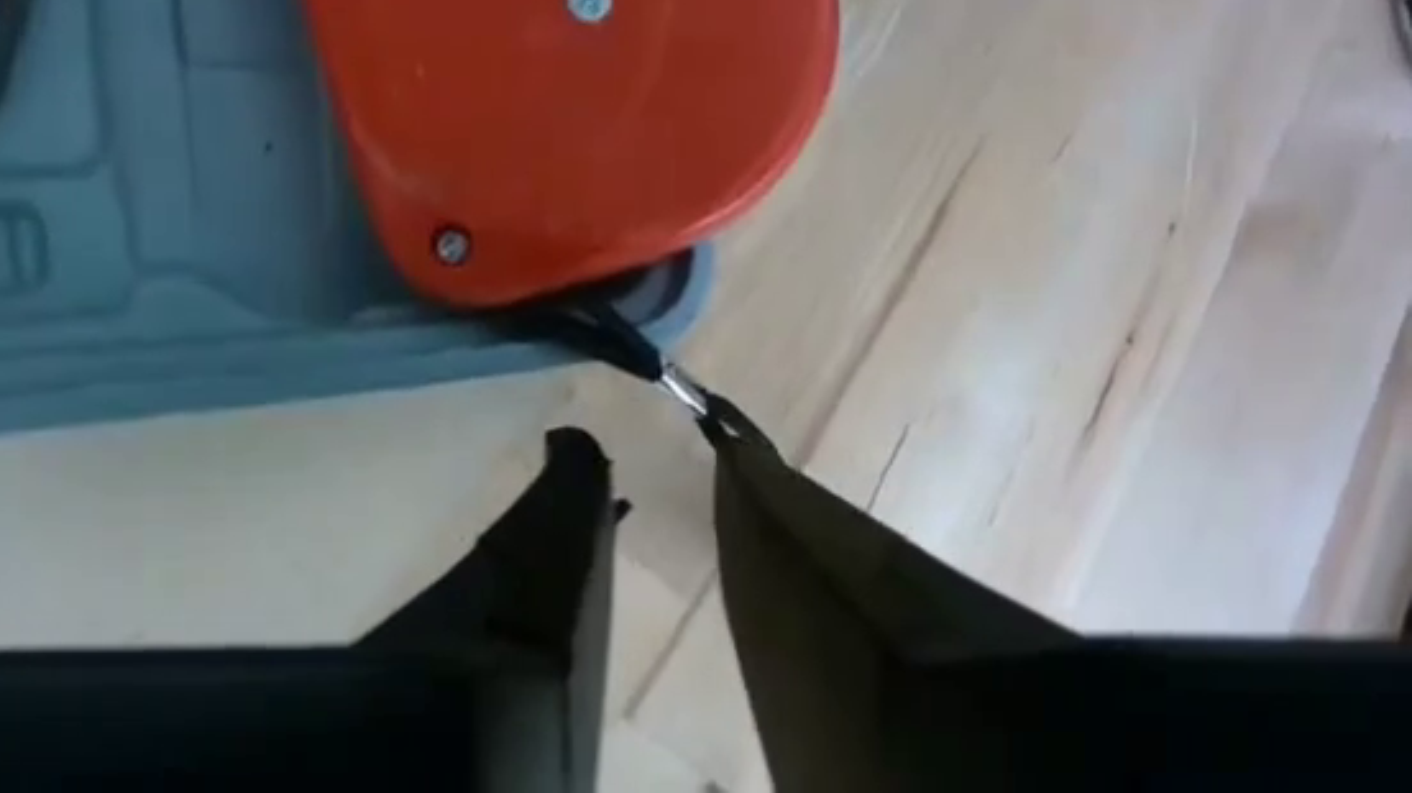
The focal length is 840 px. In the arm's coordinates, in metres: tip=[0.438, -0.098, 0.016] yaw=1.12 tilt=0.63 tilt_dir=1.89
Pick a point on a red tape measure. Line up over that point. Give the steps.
Red tape measure: pixel (556, 62)
Going straight down, the gripper lands at: (589, 460)
Offset right in the image ≈ -0.028 m
Offset up in the image ≈ 0.042 m
Image right, in the arm's axes = (cos(yaw), sin(yaw)) = (cos(1.12), sin(1.12)) = (0.436, 0.900)
Image up, in the arm's axes = (-sin(yaw), cos(yaw)) = (-0.900, 0.436)
Move = offset right × image right + offset up × image up = -0.028 × (0.436, 0.900) + 0.042 × (-0.900, 0.436) = (-0.050, -0.007) m
New position = tip + move = (0.438, -0.098) + (-0.050, -0.007) = (0.388, -0.105) m
Length of the move = √((-0.050)² + (-0.007)²) = 0.050 m
Lined up before the move (within 0.02 m)? 0.050 ≥ 0.02, so no
